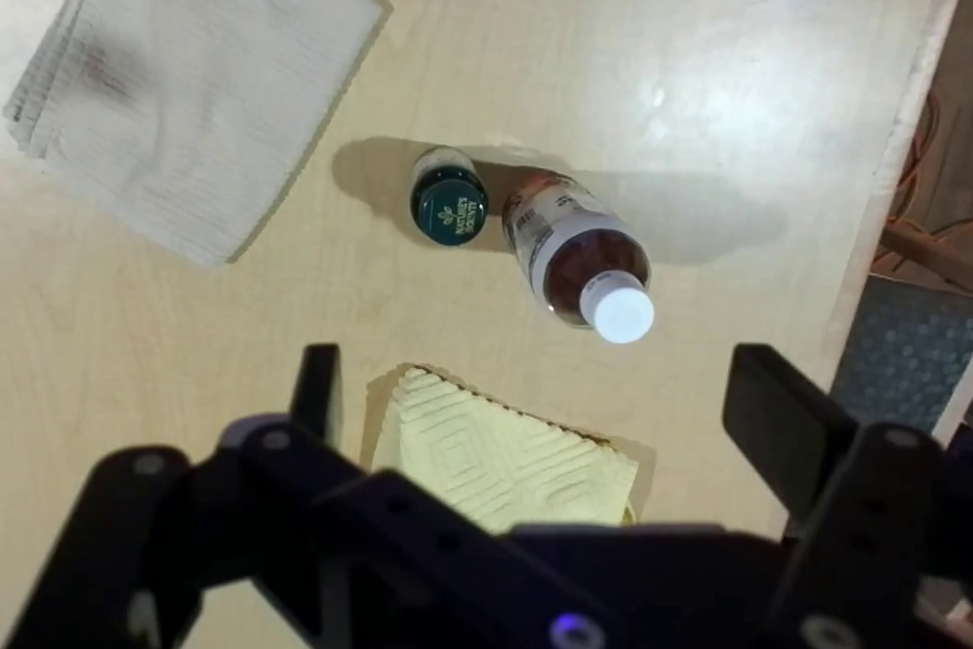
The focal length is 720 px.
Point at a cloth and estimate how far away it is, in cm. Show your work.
Pixel: (198, 56)
Endpoints: (63, 2), (312, 141)
Size in pixels = √((312 - 63)² + (141 - 2)²) = 285 px
Physical size ≈ 18.8 cm
Distance from the camera = focal length · physical size / size in pixels = 720 · 18.8 / 285 = 47.5 cm
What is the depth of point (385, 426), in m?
0.599
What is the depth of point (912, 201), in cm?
133.3
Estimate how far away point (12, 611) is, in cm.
67.9
